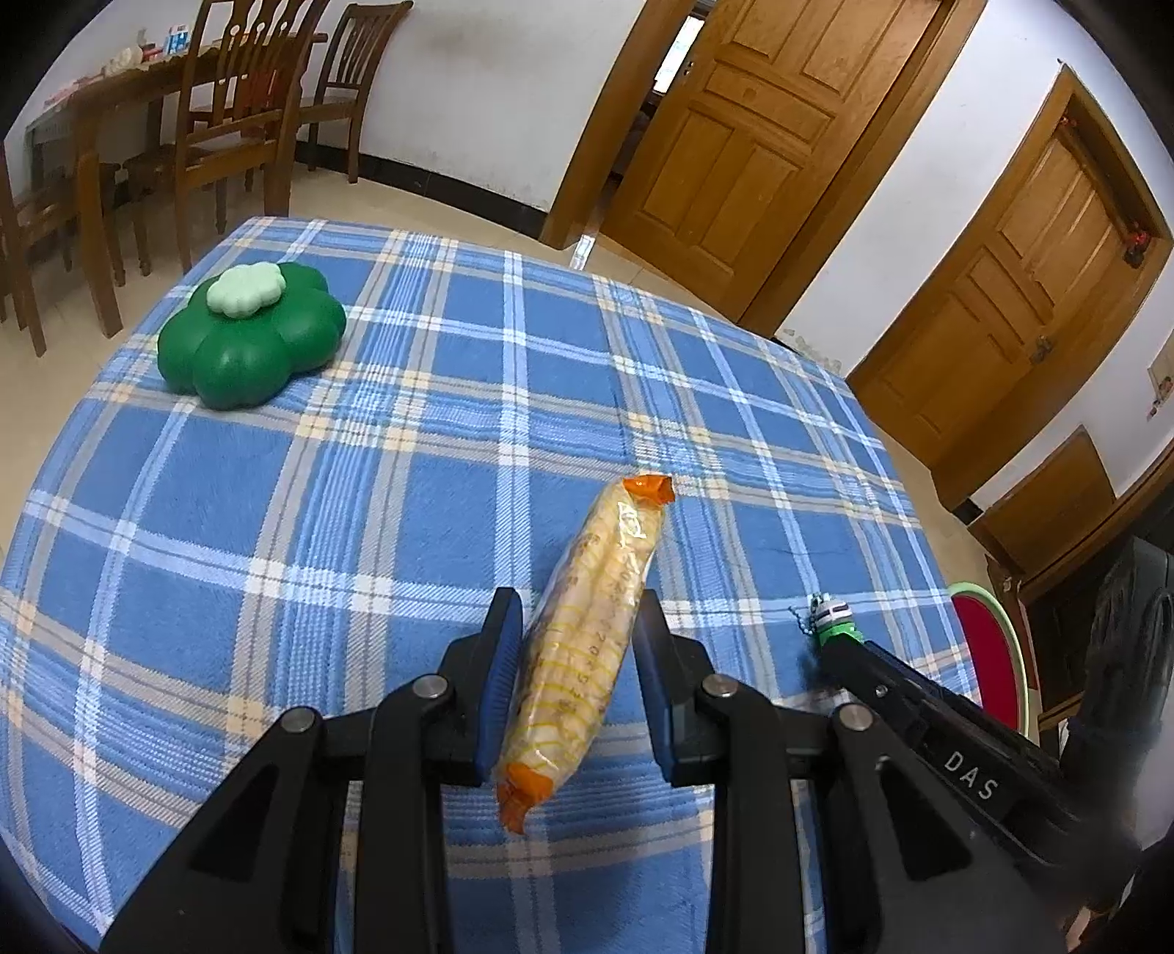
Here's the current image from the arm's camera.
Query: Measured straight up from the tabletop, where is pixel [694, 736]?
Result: 3.0 inches.
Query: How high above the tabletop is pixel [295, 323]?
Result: 0.9 inches.
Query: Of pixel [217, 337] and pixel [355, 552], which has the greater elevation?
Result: Pixel [217, 337].
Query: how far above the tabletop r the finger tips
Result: 1.0 inches.
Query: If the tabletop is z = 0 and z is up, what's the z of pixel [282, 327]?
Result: 0.9 inches.
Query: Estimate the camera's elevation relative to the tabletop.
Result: 5.6 inches.
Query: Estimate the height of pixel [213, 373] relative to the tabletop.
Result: 0.8 inches.
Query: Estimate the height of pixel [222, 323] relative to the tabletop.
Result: 1.1 inches.
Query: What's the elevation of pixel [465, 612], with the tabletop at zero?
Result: 0.0 inches.
